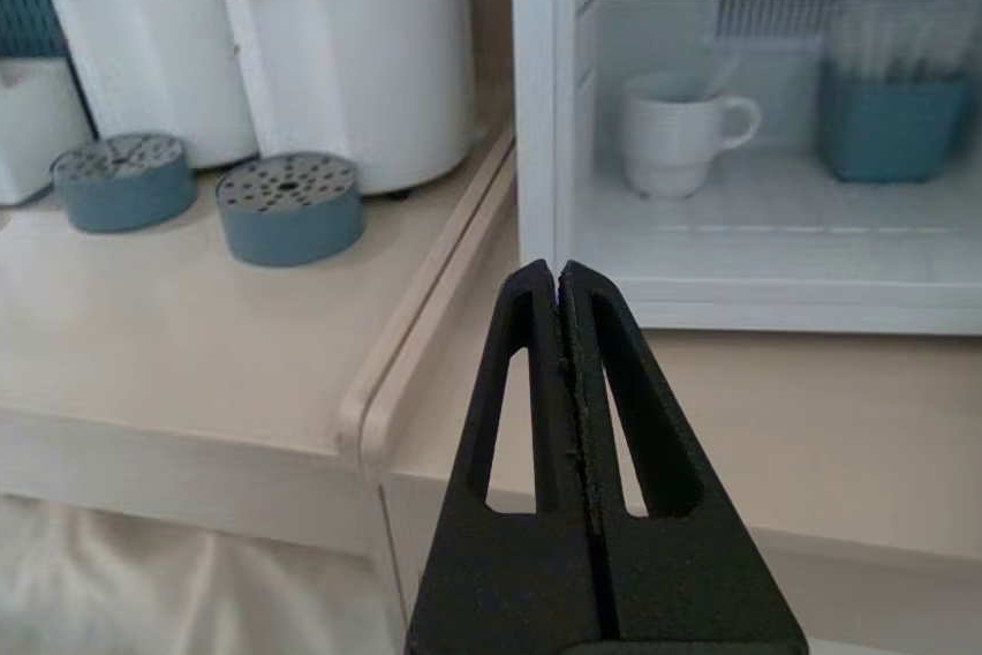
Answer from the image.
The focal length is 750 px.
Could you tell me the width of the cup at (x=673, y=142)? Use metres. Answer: That'd be about 0.090 m.
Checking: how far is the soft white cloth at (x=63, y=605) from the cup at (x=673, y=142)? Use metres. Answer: Roughly 0.801 m.
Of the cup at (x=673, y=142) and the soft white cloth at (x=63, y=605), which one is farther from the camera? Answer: the soft white cloth
